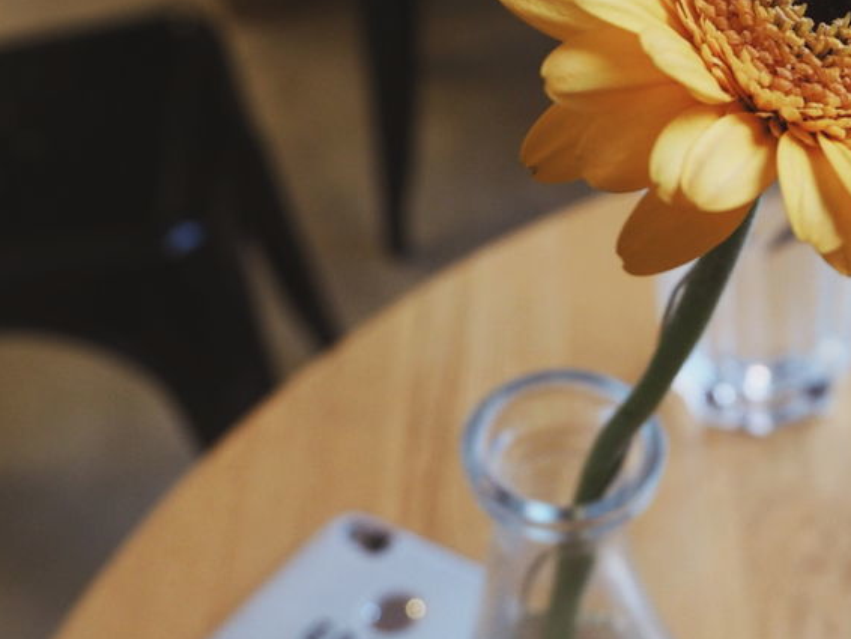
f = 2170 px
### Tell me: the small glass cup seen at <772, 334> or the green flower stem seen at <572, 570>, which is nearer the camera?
The green flower stem.

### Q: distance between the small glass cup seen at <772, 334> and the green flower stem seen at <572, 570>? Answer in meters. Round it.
0.18 m.

